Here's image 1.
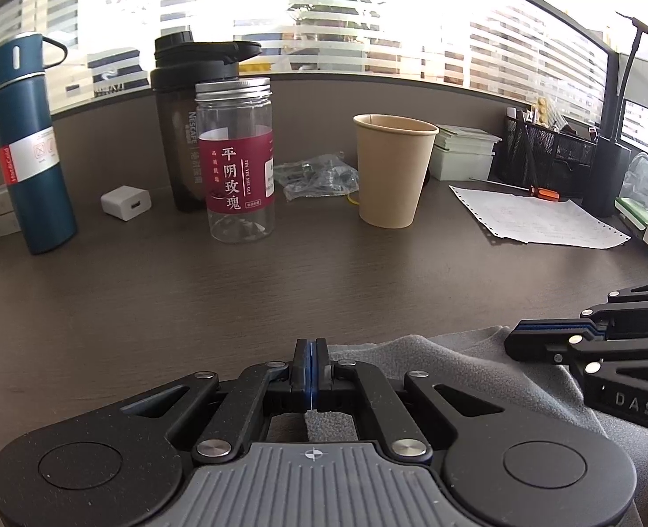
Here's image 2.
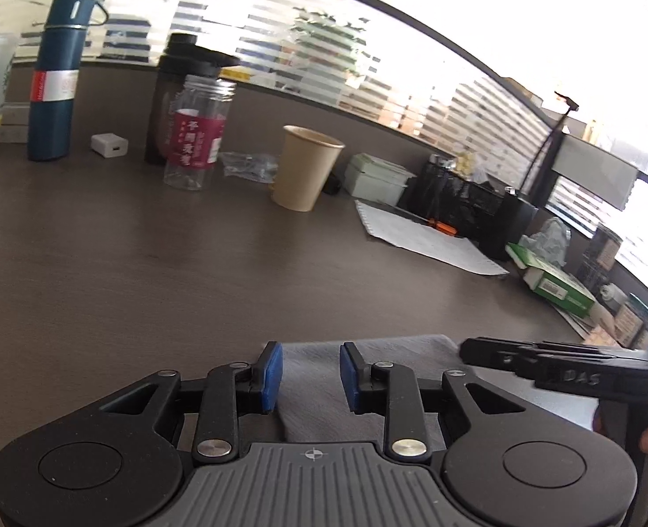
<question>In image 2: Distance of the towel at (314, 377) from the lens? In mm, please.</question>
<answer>189 mm</answer>
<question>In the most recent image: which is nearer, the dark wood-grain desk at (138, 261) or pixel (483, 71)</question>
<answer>The dark wood-grain desk at (138, 261)</answer>
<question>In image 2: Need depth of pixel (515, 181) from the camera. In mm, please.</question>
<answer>722 mm</answer>
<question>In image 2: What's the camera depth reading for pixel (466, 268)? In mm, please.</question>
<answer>450 mm</answer>
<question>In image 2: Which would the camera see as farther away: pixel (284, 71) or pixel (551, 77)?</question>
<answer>Pixel (551, 77)</answer>
